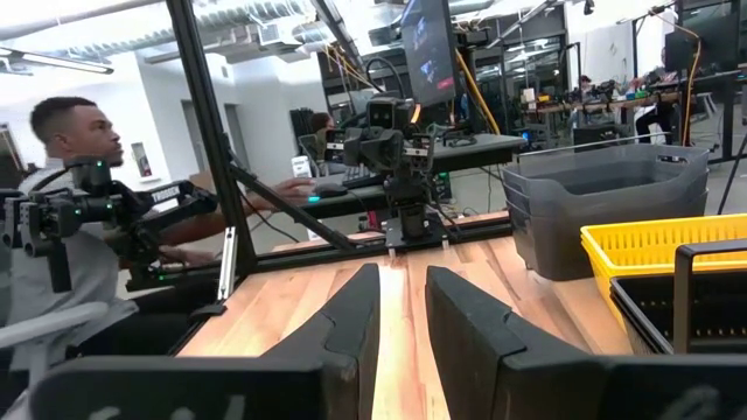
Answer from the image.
In the plane at right angles to the fingers, the tool must move to align with the black basket @ column 704, row 303 by 24 cm to the right and 11 cm down.
The left-right offset of the yellow basket @ column 628, row 249 with respect to the end effector is 26 cm to the right.
The yellow basket @ column 628, row 249 appears at a camera distance of 39 cm.
